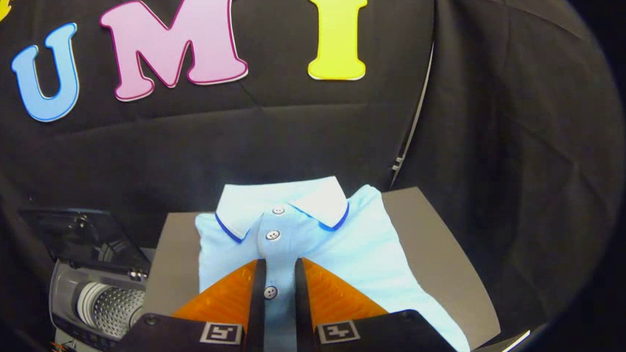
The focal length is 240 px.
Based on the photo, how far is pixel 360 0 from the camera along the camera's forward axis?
43.8 cm

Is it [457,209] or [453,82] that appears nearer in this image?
[453,82]

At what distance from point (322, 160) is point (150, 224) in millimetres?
635

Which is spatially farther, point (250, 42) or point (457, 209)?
point (457, 209)

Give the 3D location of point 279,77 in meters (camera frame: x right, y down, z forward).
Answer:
(-0.074, -0.267, 0.524)

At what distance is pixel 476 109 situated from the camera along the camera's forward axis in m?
0.544

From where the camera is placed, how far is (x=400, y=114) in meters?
0.687

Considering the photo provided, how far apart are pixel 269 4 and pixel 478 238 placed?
0.975 m

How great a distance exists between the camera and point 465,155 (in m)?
0.620

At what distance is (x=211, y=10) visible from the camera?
1.218 feet

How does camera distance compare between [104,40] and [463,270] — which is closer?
[463,270]

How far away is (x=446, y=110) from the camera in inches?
24.51

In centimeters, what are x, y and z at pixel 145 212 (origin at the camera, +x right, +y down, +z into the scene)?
(-53.8, 14.7, 64.1)

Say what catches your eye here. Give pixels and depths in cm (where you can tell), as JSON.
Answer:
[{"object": "lid", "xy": [73, 233]}, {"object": "grey board", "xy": [437, 255], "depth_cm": 23.4}]

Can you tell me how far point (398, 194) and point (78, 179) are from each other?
860mm

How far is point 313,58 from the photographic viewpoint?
1.684 feet

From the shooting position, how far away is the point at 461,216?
2.245 ft

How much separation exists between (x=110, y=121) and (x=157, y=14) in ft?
1.108
